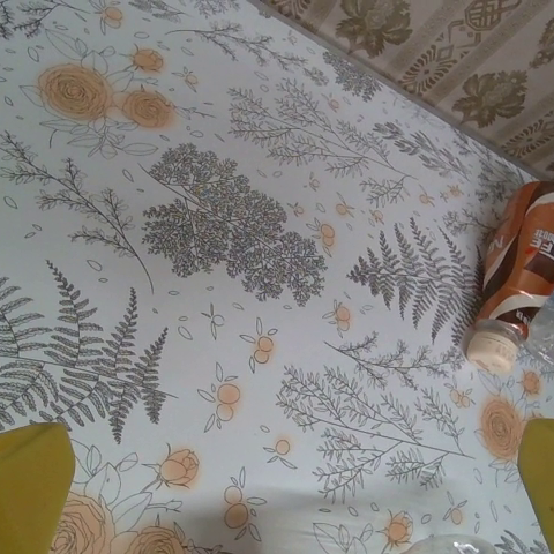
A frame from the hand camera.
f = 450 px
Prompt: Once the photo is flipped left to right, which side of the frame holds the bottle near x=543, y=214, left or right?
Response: Left

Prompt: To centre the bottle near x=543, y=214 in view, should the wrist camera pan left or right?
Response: Right

